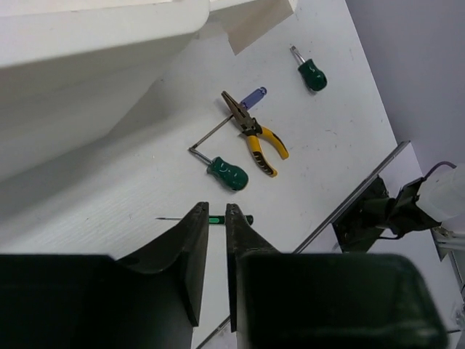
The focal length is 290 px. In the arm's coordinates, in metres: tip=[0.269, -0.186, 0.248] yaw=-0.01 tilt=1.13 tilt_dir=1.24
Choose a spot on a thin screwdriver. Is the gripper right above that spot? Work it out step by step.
Thin screwdriver: at (259, 94)
Where the gripper would land: (115, 214)
Gap right in the image ≈ 0.210 m
Gap up in the image ≈ 0.199 m
Image right, in the arm's axes = (cos(yaw), sin(yaw)) = (cos(-0.01), sin(-0.01)) = (1.000, -0.010)
Image up, in the arm's axes = (-sin(yaw), cos(yaw)) = (0.010, 1.000)
Move = gap right * image right + gap up * image up = 0.210 * (1.000, -0.010) + 0.199 * (0.010, 1.000) = (0.212, 0.197) m
New position = tip + move = (0.269, -0.186) + (0.212, 0.197) = (0.481, 0.011) m
Distance to move = sqrt(0.212^2 + 0.197^2) = 0.289 m
Lined up (within 0.02 m)? 0.289 >= 0.02, so no
